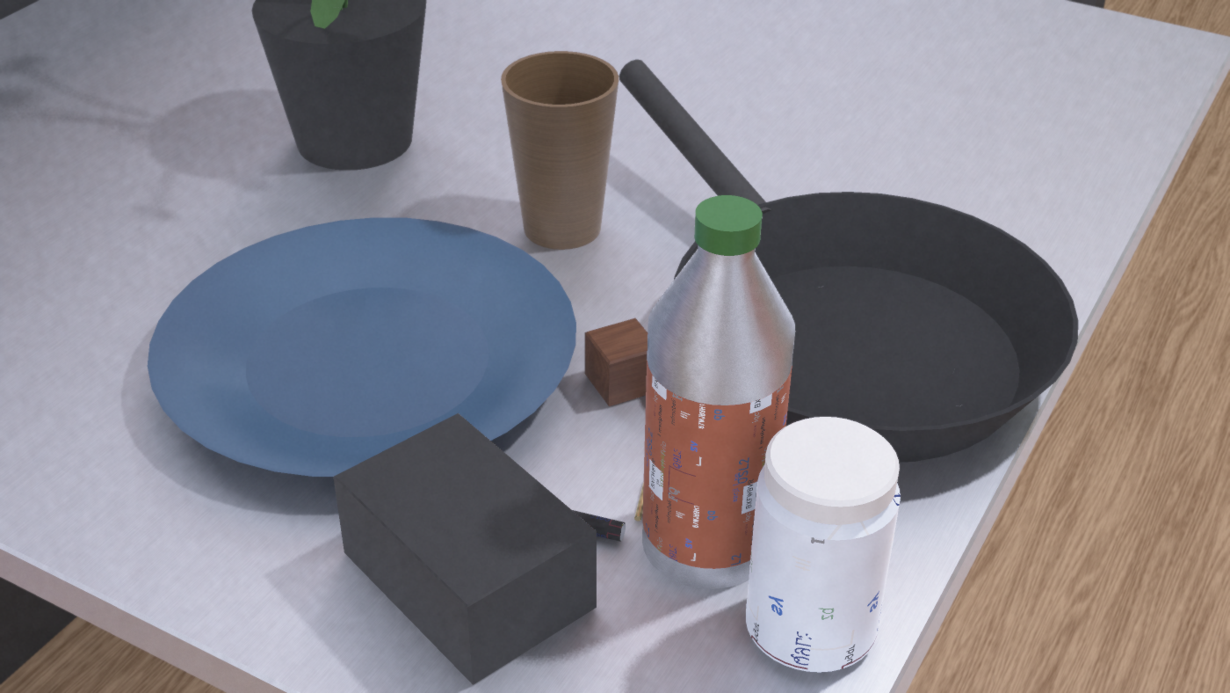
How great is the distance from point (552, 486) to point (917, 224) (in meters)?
0.320

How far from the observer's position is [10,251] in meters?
1.013

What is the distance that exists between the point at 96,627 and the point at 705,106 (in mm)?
902

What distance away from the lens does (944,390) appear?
0.899 meters

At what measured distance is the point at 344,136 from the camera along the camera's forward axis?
107.6 cm

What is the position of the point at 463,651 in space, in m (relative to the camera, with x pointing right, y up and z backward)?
(-0.072, -0.145, -0.717)

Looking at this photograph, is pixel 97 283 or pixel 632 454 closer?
pixel 632 454

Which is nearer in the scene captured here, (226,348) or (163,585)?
(163,585)

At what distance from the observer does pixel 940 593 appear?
776 millimetres

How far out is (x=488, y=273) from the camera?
97.3 centimetres

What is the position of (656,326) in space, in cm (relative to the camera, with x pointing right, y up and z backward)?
(2.0, 0.9, -70.6)

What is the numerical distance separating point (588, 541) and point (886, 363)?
272mm

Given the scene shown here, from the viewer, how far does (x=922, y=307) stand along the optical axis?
965 millimetres

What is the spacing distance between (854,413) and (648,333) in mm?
213

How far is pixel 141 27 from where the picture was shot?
4.195ft

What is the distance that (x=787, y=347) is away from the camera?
2.303 feet
